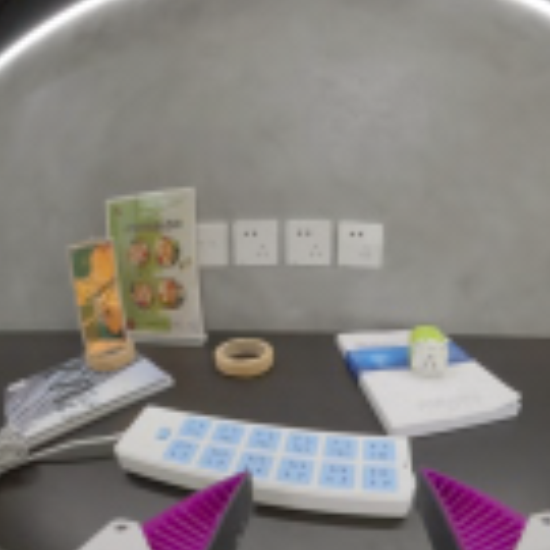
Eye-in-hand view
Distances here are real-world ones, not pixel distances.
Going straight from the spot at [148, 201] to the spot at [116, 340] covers 271 mm.
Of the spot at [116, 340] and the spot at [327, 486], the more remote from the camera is the spot at [116, 340].
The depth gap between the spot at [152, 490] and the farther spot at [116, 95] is 354 mm.
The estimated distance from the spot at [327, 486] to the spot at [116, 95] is 846 mm.
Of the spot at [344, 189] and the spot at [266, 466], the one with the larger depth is the spot at [344, 189].
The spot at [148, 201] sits 671 mm from the camera.
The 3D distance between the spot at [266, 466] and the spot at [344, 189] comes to 523 mm.
